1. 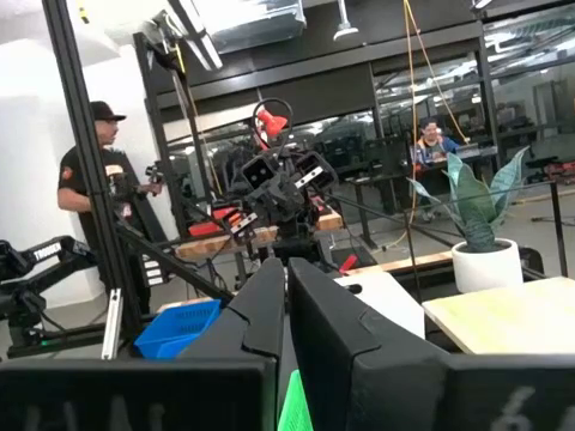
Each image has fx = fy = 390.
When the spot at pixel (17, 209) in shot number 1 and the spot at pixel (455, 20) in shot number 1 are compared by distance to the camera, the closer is the spot at pixel (17, 209) in shot number 1.
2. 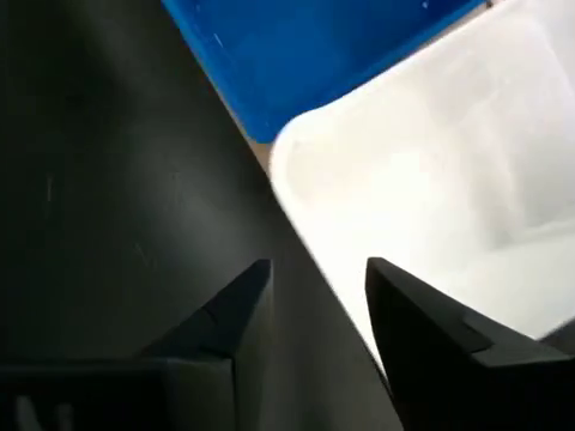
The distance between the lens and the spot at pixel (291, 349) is 0.35 metres.
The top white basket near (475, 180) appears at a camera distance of 0.24 metres.
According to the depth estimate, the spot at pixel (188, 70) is 0.32 metres from the camera.
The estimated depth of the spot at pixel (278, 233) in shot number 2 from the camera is 0.33 metres.
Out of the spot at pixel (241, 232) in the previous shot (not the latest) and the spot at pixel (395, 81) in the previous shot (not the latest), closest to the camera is the spot at pixel (241, 232) in the previous shot (not the latest).
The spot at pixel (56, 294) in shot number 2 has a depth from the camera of 0.34 metres.
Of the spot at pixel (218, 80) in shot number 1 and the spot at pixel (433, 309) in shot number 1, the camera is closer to the spot at pixel (433, 309) in shot number 1.
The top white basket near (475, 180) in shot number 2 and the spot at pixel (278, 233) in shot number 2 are 0.16 metres apart.
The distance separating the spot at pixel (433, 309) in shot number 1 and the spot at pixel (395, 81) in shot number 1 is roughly 3.82 metres.
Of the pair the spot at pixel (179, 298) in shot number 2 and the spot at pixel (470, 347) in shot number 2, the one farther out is the spot at pixel (179, 298) in shot number 2.
